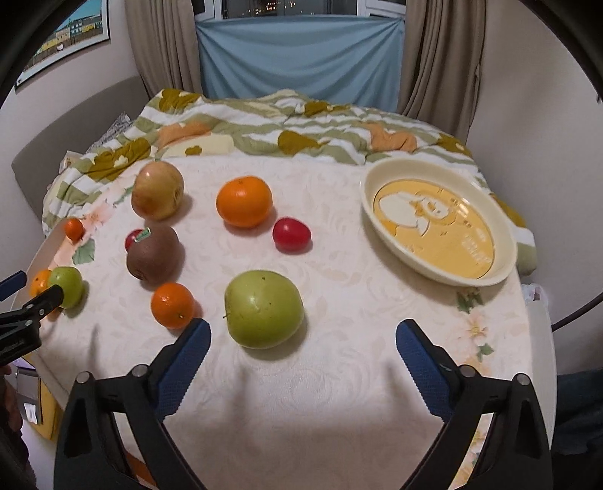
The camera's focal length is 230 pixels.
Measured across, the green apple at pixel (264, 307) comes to 5.0cm.
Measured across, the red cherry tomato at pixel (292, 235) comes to 3.5cm.
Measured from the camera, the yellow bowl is 23.3cm away.
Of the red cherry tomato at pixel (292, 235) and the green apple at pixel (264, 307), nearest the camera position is the green apple.
